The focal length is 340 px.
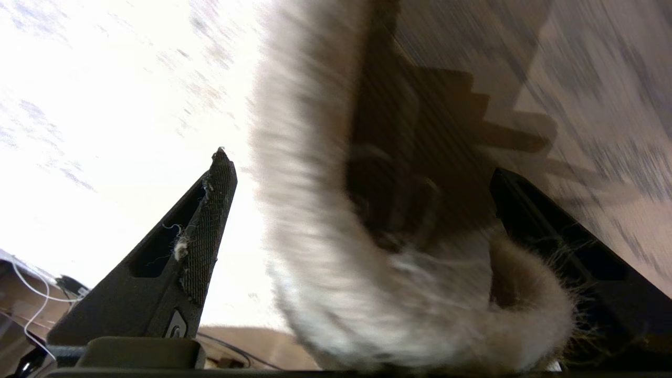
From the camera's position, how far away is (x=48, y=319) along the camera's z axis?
116.4cm

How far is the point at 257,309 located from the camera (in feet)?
2.096

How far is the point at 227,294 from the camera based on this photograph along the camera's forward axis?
62.3 centimetres
